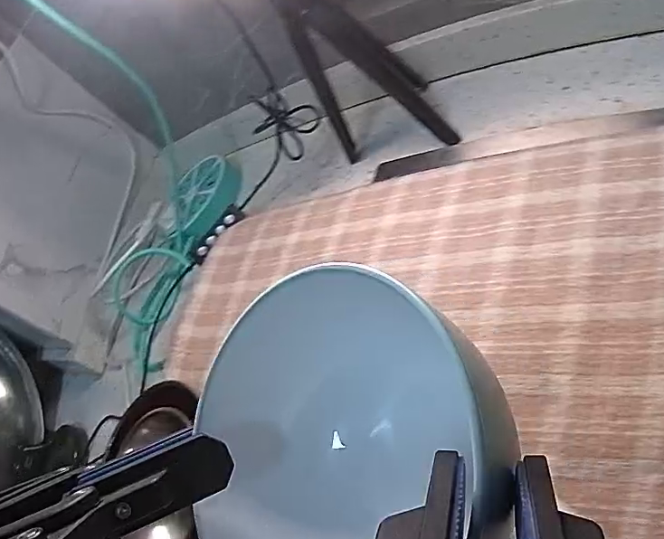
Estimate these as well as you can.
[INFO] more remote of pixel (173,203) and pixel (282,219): Pixel (173,203).
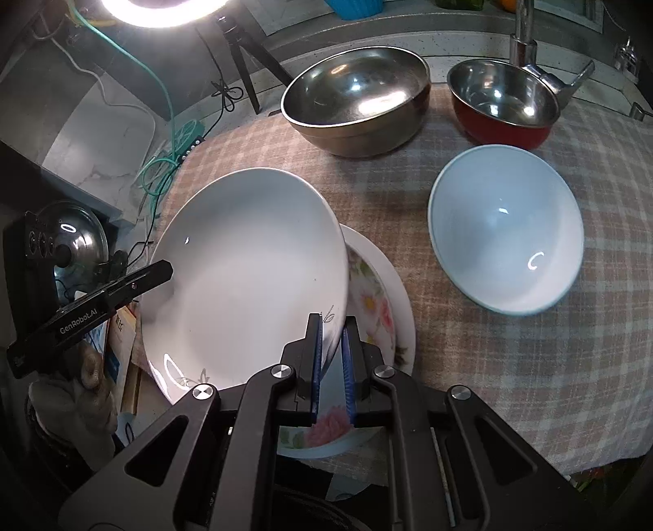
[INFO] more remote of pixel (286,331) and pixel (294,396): Pixel (286,331).
